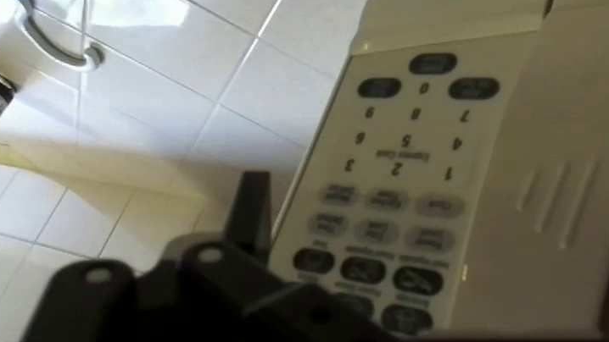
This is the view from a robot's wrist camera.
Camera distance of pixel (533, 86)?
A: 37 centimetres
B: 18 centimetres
B
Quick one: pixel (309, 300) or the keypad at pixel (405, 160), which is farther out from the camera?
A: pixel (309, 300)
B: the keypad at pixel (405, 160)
B
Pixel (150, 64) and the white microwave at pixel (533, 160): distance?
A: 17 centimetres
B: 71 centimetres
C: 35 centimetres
C
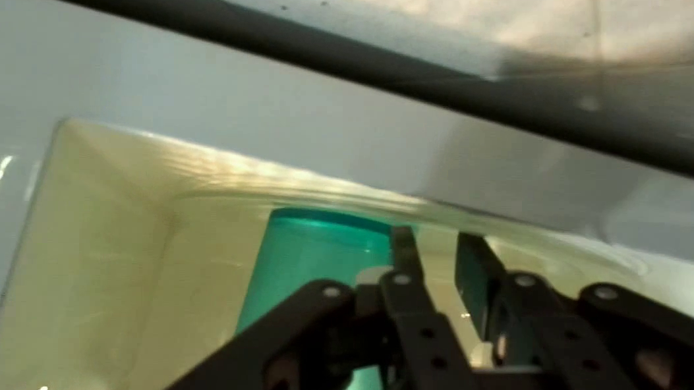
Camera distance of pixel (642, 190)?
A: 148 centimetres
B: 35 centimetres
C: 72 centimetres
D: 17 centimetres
D
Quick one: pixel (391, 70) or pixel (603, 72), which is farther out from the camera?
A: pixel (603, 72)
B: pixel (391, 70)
B
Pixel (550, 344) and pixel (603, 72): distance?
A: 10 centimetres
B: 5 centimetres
A
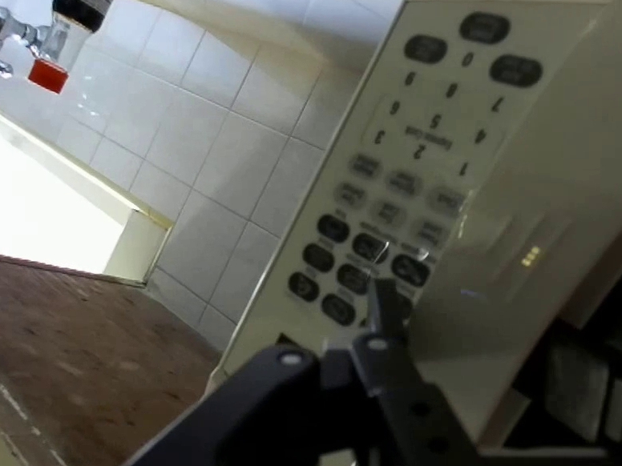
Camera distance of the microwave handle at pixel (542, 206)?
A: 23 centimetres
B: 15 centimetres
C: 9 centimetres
B
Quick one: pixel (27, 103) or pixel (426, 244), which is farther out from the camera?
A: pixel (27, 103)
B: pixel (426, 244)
A
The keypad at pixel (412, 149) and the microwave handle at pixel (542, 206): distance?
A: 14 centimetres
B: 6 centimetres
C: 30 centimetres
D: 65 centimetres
B
